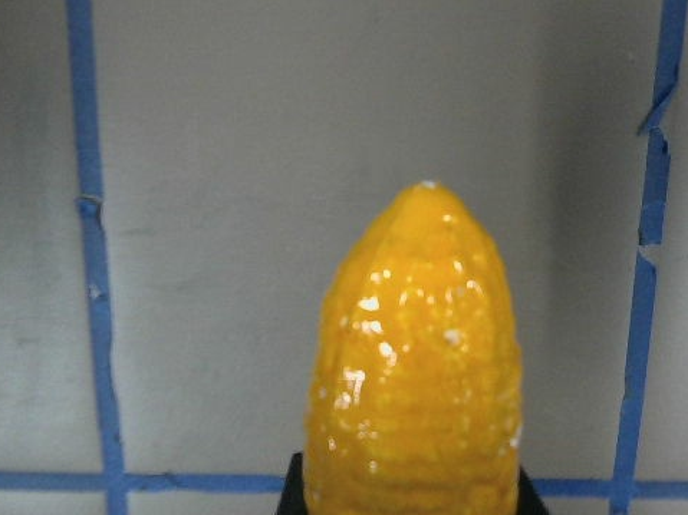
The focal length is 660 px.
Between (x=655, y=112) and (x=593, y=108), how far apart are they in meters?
0.026

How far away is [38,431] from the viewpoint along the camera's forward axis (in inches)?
11.89

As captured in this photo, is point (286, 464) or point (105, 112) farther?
point (286, 464)

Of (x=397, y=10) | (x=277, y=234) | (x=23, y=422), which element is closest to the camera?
(x=397, y=10)

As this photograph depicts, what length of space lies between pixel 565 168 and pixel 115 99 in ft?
0.608

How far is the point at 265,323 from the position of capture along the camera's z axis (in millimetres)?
289

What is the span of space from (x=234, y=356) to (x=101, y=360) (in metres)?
0.059

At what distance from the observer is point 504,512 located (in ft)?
0.413

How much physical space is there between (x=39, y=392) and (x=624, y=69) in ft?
0.932

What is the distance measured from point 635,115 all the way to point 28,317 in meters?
0.269

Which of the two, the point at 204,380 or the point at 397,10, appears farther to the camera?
the point at 204,380

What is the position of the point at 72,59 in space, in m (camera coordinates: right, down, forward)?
(-0.108, -0.079, 0.264)

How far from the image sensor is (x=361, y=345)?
123mm

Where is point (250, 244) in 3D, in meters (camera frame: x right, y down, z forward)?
(-0.039, -0.005, 0.281)

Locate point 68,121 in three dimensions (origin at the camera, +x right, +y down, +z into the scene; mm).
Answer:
(-112, -55, 270)

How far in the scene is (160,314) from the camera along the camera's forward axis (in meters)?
0.289

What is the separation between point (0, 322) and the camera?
0.952ft

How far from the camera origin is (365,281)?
126mm

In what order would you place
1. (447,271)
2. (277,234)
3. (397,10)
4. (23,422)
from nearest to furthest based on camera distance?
(447,271), (397,10), (277,234), (23,422)

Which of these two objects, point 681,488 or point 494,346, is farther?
point 681,488

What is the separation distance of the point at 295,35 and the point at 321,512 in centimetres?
19.3

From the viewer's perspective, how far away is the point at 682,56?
262 mm

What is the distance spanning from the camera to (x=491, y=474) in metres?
0.122
